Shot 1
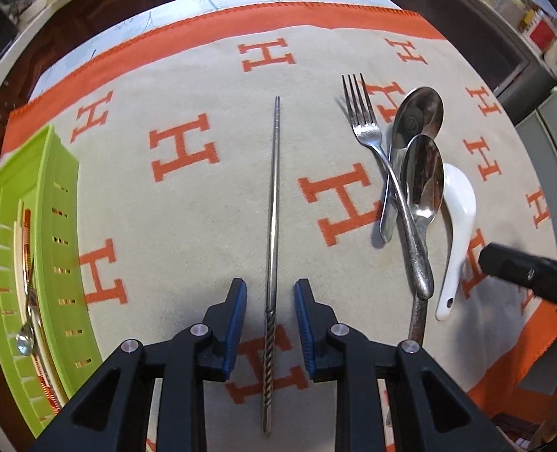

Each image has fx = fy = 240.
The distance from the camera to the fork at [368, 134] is 15 cm.
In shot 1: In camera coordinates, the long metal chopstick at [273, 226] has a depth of 14 cm.
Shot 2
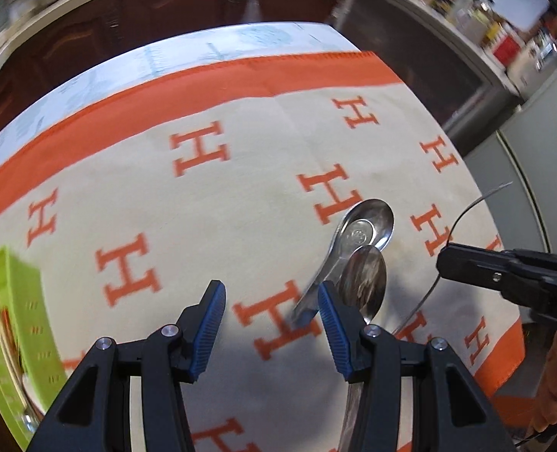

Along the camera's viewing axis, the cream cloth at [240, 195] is 18 cm out.
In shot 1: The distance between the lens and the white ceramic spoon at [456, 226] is 13 cm.
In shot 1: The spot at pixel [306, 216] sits 14 cm from the camera.
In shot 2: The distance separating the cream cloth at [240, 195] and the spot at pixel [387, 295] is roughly 14 cm.
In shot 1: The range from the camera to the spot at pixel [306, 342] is 8 cm.
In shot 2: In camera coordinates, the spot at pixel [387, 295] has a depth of 17 cm.
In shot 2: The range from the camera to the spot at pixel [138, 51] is 23 cm.
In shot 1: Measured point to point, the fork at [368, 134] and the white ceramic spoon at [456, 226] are 9 cm apart.
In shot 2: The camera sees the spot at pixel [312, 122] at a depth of 21 cm.
